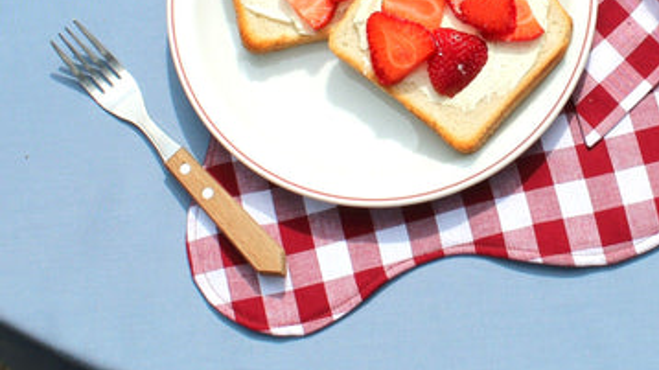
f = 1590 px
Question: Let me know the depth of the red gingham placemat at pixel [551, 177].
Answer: 83.1 cm

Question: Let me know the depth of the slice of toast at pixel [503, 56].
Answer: 83.1 cm

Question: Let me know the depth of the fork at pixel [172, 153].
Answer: 83.0 cm

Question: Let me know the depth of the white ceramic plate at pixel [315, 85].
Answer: 84.6 cm

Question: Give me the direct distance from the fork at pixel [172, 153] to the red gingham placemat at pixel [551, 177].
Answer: 19.8 cm

